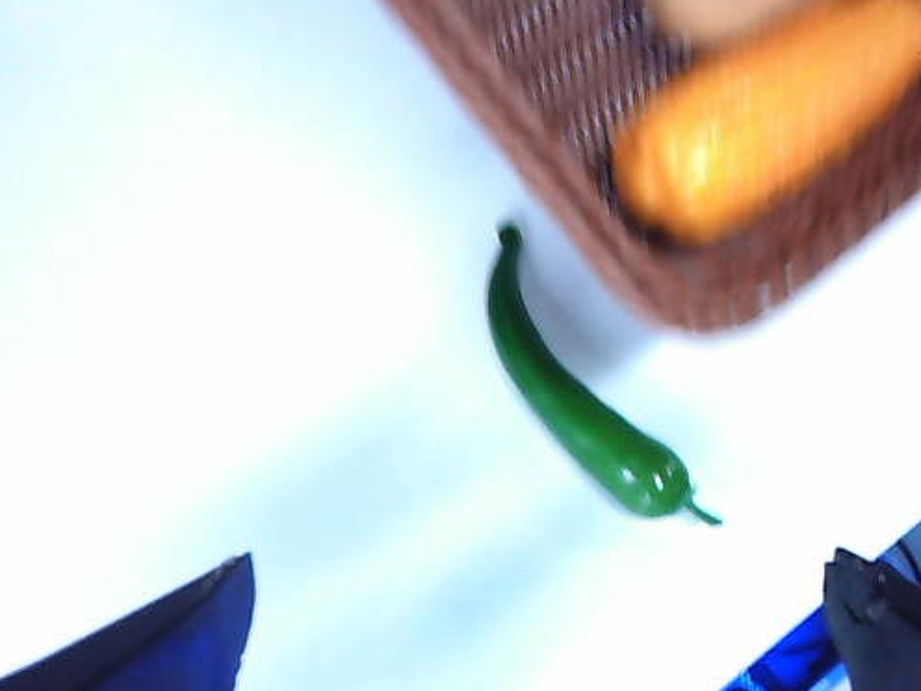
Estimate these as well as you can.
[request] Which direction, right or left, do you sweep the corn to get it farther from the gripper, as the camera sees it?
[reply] right
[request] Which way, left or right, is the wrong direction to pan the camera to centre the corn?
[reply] left
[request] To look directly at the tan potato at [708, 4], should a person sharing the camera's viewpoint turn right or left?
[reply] right
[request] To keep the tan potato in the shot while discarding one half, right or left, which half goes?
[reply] left
